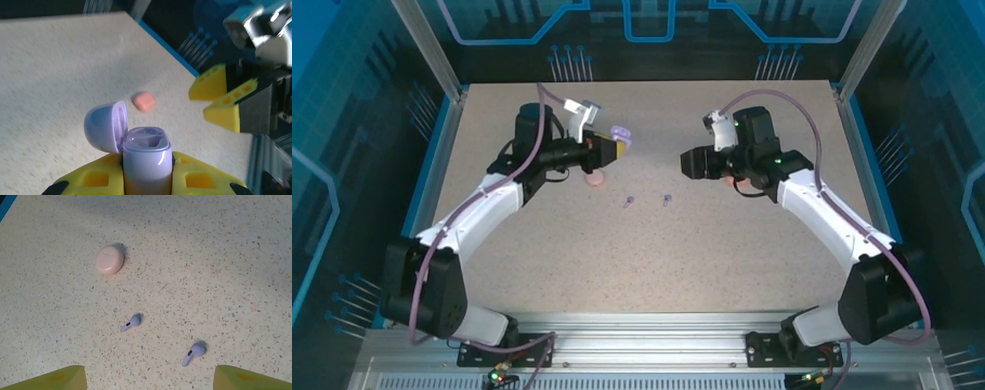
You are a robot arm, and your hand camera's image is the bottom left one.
Q1. Tell me the width of the pink case near <110, 259> in the real world.
A1. ~1.8 inches.

